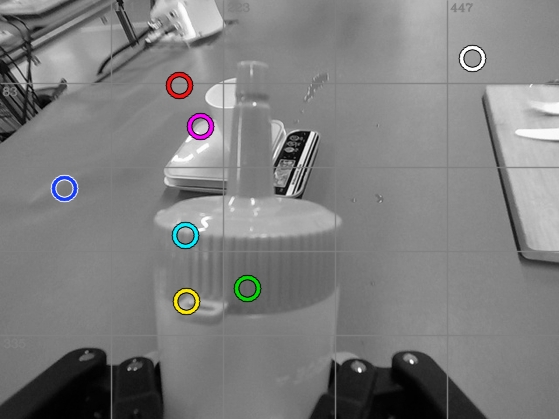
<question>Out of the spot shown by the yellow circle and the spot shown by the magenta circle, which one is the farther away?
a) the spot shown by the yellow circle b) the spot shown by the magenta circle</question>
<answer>b) the spot shown by the magenta circle</answer>
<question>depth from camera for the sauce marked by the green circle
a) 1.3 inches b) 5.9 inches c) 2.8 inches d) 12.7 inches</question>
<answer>c) 2.8 inches</answer>
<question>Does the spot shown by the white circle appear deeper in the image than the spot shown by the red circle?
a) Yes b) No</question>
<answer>b) No</answer>
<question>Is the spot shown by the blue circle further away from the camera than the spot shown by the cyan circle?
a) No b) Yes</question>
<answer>b) Yes</answer>
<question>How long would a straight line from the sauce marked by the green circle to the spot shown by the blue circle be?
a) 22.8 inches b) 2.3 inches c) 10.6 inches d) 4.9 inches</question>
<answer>a) 22.8 inches</answer>
